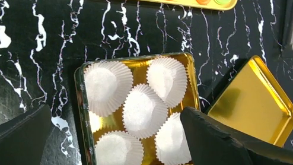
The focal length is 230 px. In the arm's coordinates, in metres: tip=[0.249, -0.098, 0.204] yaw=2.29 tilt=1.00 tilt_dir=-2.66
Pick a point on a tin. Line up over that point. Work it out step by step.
Tin: pixel (81, 115)
Going straight down, the gripper lands at: (71, 107)
Gap right in the picture ≈ 0.012 m
Gap up in the picture ≈ -0.012 m
Picture right, in the arm's axes = (cos(yaw), sin(yaw)) = (cos(2.29), sin(2.29)) = (-0.659, 0.752)
Picture up, in the arm's axes = (-sin(yaw), cos(yaw)) = (-0.752, -0.659)
Move = gap right · picture right + gap up · picture up = 0.012 · (-0.659, 0.752) + (-0.012) · (-0.752, -0.659) = (0.001, 0.017) m
Target = tip + move = (0.249, -0.098) + (0.001, 0.017) = (0.250, -0.081) m
Length of the move = √(0.001² + 0.017²) = 0.017 m
Already lined up (within 0.02 m)? 0.017 < 0.02, so yes
